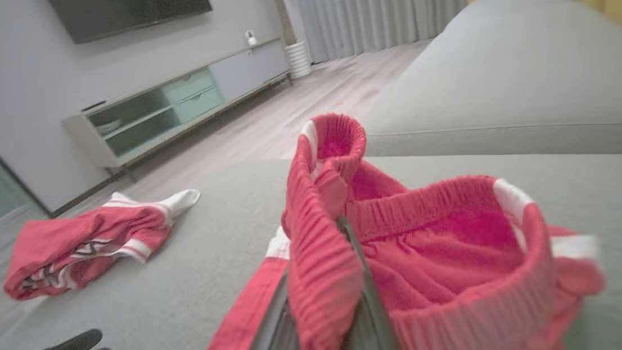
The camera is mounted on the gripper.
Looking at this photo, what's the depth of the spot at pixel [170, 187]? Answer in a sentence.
I'd say 1.62 m.

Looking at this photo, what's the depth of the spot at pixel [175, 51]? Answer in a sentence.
I'd say 2.50 m.

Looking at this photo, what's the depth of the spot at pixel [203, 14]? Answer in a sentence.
I'd say 2.70 m.

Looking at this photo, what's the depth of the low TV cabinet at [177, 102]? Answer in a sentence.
I'd say 2.16 m.

